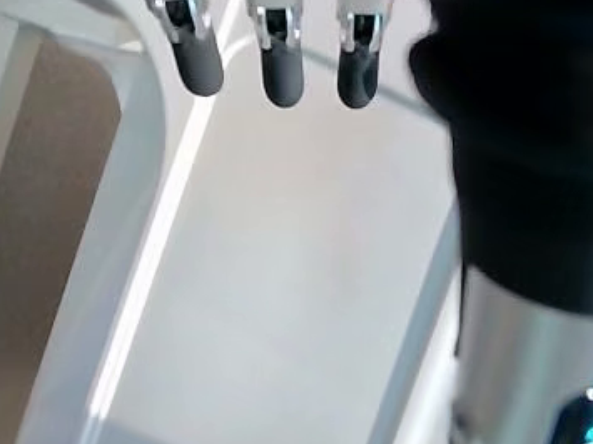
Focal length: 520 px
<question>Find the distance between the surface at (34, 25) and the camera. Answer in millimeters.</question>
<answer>481 mm</answer>
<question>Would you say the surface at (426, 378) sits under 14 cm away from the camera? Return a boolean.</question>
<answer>false</answer>
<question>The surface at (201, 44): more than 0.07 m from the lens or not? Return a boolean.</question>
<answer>true</answer>
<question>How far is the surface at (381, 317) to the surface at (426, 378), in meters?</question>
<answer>0.026 m</answer>
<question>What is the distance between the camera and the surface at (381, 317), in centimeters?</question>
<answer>18.3 cm</answer>
